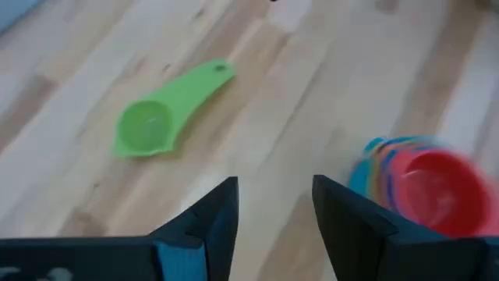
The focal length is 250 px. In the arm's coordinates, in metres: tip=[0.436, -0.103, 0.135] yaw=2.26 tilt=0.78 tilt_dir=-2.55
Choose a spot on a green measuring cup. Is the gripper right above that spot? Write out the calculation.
Green measuring cup: pixel (153, 120)
Spot straight below the gripper: (251, 222)
Offset right in the picture ≈ -0.092 m
Offset up in the picture ≈ 0.088 m
Picture right, in the arm's axes = (cos(yaw), sin(yaw)) = (cos(2.26), sin(2.26)) = (-0.636, 0.772)
Picture up, in the arm's axes = (-sin(yaw), cos(yaw)) = (-0.772, -0.636)
Move = offset right * picture right + offset up * picture up = -0.092 * (-0.636, 0.772) + 0.088 * (-0.772, -0.636) = (-0.009, -0.127) m
Target = tip + move = (0.436, -0.103) + (-0.009, -0.127) = (0.427, -0.230) m
Length of the move = sqrt((-0.009)^2 + (-0.127)^2) = 0.127 m
Lined up (within 0.02 m)? 0.127 >= 0.02, so no
